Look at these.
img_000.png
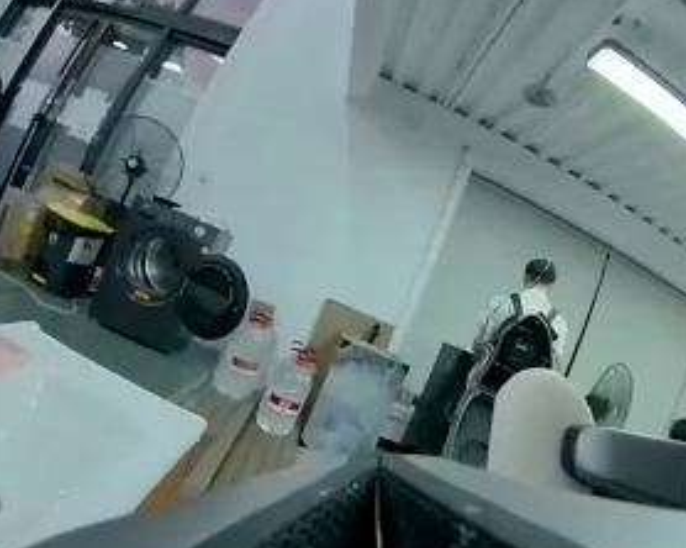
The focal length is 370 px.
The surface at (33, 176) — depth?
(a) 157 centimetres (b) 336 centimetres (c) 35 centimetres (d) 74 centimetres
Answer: (b) 336 centimetres
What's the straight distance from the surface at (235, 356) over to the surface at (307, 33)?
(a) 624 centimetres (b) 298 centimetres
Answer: (b) 298 centimetres
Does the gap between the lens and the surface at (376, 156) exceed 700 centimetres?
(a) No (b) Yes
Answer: (a) No
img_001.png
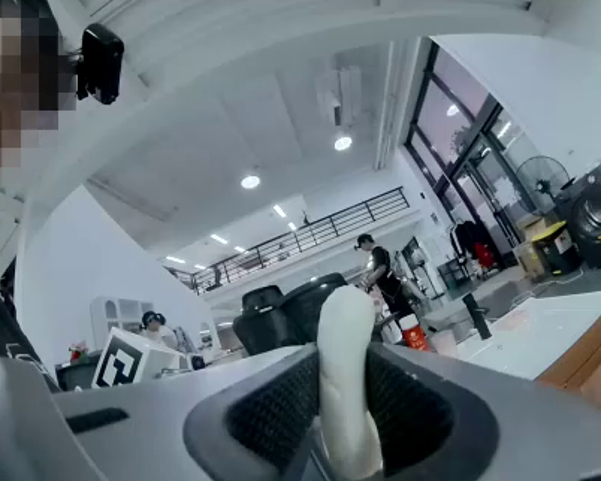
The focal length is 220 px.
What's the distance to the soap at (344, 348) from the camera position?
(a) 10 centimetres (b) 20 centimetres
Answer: (a) 10 centimetres
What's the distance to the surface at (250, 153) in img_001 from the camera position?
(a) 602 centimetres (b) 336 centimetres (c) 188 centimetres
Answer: (a) 602 centimetres
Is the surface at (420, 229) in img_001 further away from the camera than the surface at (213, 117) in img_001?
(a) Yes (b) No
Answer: (a) Yes
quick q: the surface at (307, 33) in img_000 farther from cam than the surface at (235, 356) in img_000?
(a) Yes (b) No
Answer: (a) Yes
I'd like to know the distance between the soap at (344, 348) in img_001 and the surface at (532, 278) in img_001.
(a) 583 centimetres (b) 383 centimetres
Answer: (b) 383 centimetres
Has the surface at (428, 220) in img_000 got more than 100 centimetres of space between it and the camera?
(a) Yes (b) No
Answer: (a) Yes
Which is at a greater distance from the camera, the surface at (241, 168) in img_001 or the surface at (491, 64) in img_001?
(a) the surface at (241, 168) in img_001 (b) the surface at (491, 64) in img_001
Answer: (a) the surface at (241, 168) in img_001
